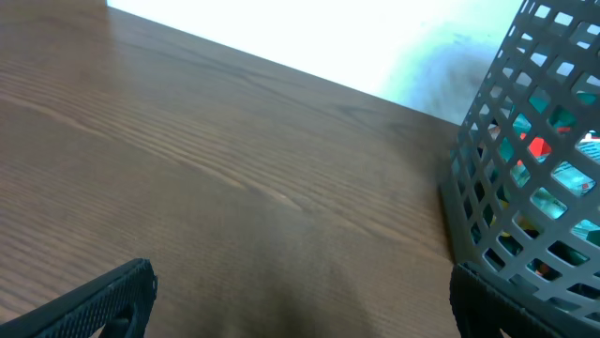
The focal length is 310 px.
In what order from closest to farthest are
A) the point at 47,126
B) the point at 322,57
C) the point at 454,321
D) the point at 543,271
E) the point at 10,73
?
the point at 543,271, the point at 454,321, the point at 47,126, the point at 10,73, the point at 322,57

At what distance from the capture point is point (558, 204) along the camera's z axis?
20.3 cm

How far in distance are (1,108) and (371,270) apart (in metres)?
0.416

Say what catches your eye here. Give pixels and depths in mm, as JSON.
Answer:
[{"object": "basket wall", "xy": [525, 161], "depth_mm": 220}]

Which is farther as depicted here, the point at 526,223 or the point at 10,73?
the point at 10,73

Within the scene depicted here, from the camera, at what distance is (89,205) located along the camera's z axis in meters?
0.257

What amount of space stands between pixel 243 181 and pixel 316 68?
0.347m

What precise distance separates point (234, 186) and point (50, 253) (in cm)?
15.5

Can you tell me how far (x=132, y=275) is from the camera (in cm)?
8.5

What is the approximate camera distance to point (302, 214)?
1.009 ft

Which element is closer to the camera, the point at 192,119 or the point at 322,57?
the point at 192,119

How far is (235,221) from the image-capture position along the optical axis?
0.281 m

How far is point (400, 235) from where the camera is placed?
31.8cm

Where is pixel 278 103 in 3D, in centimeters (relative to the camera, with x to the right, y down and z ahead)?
(-3.6, -10.2, 47.3)

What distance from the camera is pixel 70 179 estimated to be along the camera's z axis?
0.893 ft

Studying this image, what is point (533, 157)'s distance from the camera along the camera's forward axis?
21.3 centimetres

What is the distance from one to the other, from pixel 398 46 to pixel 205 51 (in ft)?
1.142

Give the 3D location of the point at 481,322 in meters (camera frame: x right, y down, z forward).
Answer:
(0.048, 0.041, 0.081)
